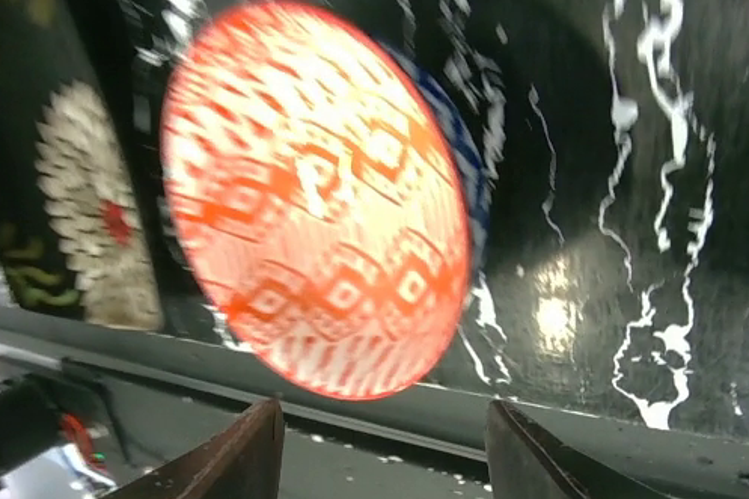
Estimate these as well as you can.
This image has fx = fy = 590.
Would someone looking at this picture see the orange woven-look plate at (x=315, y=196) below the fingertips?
no
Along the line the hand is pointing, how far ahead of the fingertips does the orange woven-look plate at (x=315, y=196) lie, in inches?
4.1 inches
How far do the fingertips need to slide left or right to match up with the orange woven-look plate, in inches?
1.0 inches to the left
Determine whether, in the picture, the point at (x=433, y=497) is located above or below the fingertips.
below
